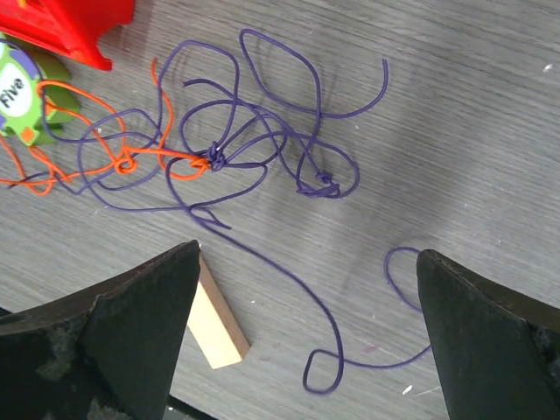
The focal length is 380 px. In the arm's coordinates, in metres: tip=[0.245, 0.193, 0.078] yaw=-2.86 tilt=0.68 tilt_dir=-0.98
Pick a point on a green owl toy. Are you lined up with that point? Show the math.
Green owl toy: pixel (1, 72)
Spot straight below the gripper: (337, 213)
Error right in the picture ≈ -0.196 m
Error up in the picture ≈ 0.078 m
Picture right, in the arm's axes = (cos(yaw), sin(yaw)) = (cos(-2.86), sin(-2.86)) = (-0.961, -0.278)
Picture up, in the arm's axes = (-sin(yaw), cos(yaw)) = (0.278, -0.961)
Move = error right · picture right + error up · picture up = -0.196 · (-0.961, -0.278) + 0.078 · (0.278, -0.961) = (0.210, -0.020) m
New position = tip + move = (0.245, 0.193) + (0.210, -0.020) = (0.455, 0.173) m
Distance to move = √(0.210² + (-0.020)²) = 0.211 m
Lined up (within 0.02 m)? 0.211 ≥ 0.02, so no
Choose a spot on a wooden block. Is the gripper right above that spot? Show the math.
Wooden block: pixel (217, 332)
Spot straight below the gripper: (337, 213)
Error right in the picture ≈ -0.073 m
Error up in the picture ≈ -0.080 m
Picture right, in the arm's axes = (cos(yaw), sin(yaw)) = (cos(-2.86), sin(-2.86)) = (-0.961, -0.278)
Picture up, in the arm's axes = (-sin(yaw), cos(yaw)) = (0.278, -0.961)
Move = error right · picture right + error up · picture up = -0.073 · (-0.961, -0.278) + (-0.080) · (0.278, -0.961) = (0.048, 0.097) m
New position = tip + move = (0.245, 0.193) + (0.048, 0.097) = (0.293, 0.290) m
Distance to move = √(0.048² + 0.097²) = 0.108 m
Lined up (within 0.02 m)? 0.108 ≥ 0.02, so no
